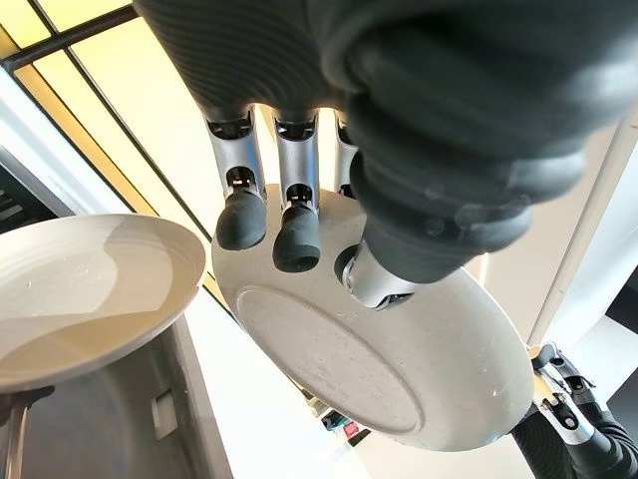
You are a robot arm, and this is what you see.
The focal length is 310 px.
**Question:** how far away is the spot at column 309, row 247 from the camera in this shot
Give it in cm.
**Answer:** 11.3cm

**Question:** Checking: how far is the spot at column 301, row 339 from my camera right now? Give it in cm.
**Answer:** 20.5cm

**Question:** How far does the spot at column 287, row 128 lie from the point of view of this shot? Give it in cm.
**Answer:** 10.3cm

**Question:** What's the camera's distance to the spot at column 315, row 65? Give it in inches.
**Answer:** 2.7in

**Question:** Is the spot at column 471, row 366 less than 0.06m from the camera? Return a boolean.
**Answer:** false

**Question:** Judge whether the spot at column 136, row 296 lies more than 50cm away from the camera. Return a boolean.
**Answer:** false

